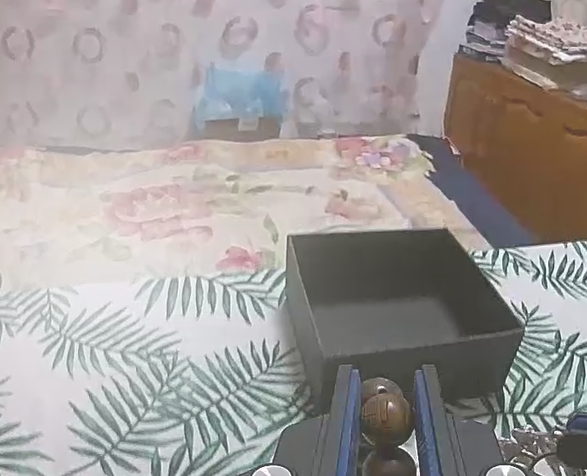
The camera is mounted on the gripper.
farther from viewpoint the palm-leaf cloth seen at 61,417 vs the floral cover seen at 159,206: the floral cover
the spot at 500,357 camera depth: 11.3 inches
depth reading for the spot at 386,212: 46.6 inches
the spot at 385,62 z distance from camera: 84.0 inches
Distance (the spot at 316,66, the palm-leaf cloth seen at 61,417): 79.8 inches
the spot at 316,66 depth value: 82.9 inches
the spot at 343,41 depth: 81.4 inches
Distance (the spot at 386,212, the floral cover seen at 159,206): 21.2 inches
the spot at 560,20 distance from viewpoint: 68.2 inches
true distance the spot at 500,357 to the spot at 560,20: 78.1 inches
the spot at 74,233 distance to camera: 41.3 inches
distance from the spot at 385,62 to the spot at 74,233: 62.7 inches
